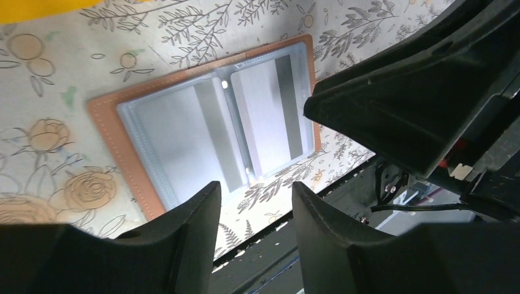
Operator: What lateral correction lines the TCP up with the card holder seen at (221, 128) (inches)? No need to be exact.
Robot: left 1 in
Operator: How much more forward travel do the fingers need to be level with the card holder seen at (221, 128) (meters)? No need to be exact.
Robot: ~0.05 m
